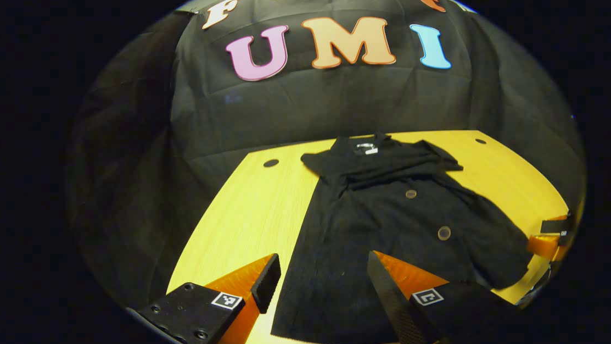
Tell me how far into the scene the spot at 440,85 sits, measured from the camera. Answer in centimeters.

Maybe 44.3 cm.

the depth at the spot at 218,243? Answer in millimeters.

That's 275 mm.

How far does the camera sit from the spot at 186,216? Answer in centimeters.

It's roughly 64.3 cm from the lens.

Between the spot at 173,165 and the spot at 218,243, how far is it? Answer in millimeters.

About 668 mm.

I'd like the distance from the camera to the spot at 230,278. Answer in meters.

The depth is 0.089 m.

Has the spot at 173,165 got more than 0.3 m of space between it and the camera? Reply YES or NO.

YES

